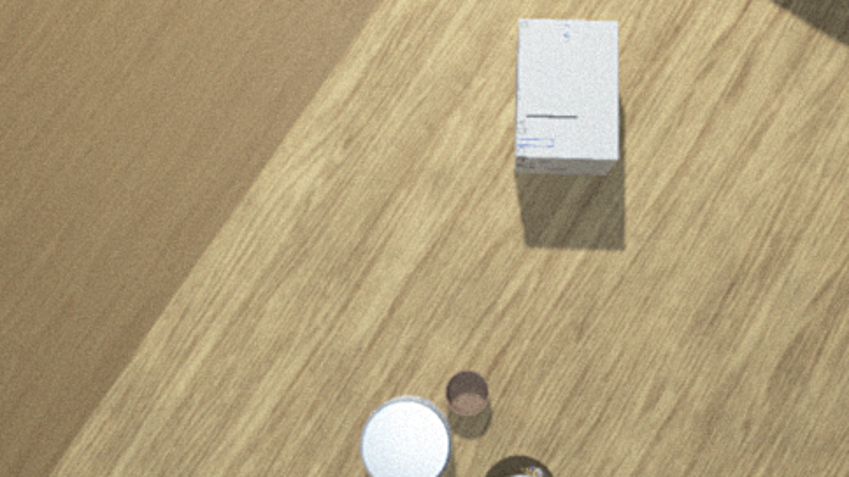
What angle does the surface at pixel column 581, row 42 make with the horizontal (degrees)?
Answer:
0
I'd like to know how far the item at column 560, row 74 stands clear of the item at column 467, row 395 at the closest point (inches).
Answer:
8
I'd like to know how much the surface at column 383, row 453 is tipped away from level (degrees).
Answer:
0
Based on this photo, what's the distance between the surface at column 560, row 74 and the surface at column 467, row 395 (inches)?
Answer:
12
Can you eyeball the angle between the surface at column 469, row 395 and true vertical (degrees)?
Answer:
90
